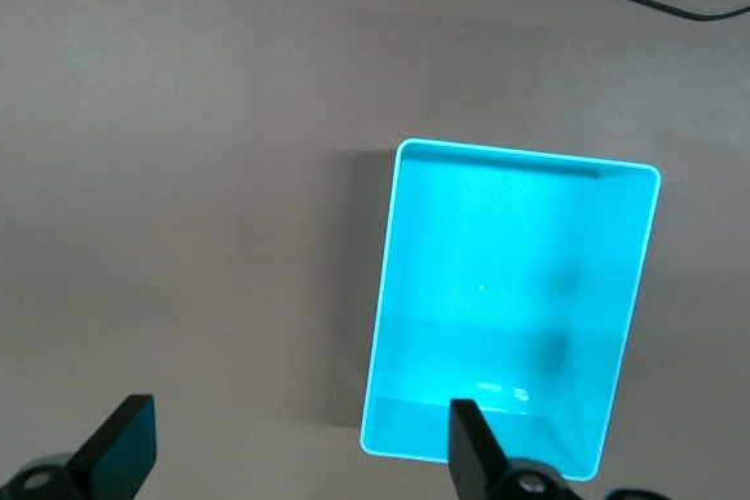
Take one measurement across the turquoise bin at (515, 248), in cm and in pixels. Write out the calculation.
Actual size ≈ 24.2 cm
Opposite edges: (379, 292), (628, 324)
Size in pixels = sqrt((628 - 379)^2 + (324 - 292)^2) = 251 px
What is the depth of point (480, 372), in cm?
56.3
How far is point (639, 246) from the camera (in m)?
0.44
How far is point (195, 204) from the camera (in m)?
0.56
